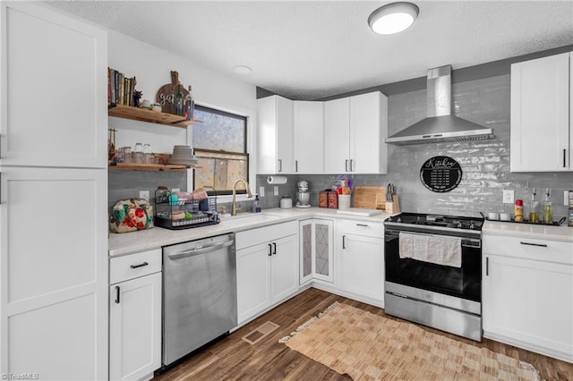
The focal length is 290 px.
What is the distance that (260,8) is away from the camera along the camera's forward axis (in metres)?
1.95

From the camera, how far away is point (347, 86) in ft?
11.8

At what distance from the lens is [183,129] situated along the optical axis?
282 cm

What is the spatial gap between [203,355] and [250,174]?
6.53 ft

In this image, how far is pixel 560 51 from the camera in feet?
8.34

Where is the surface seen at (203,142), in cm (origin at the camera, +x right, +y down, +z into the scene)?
(-87, -50, 308)

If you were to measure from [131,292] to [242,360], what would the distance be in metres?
0.95

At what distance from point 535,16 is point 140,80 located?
119 inches

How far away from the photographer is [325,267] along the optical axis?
338cm

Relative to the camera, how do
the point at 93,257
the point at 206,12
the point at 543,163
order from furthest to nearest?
the point at 543,163, the point at 206,12, the point at 93,257

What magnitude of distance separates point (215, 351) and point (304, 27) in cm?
255

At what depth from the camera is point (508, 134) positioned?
9.30 feet

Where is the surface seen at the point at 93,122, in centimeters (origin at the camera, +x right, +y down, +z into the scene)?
(-109, -38, 166)

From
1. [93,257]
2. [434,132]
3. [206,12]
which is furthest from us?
[434,132]

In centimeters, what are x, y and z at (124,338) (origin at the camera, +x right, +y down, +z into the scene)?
(-99, 90, 178)

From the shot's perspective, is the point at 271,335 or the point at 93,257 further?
the point at 271,335

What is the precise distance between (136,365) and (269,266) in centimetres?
131

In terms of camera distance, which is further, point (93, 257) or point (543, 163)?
point (543, 163)

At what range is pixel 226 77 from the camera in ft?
10.6

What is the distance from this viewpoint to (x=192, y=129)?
9.70 ft

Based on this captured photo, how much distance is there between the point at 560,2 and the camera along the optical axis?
6.23 ft

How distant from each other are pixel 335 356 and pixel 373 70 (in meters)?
2.73

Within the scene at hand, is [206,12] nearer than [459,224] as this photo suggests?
Yes
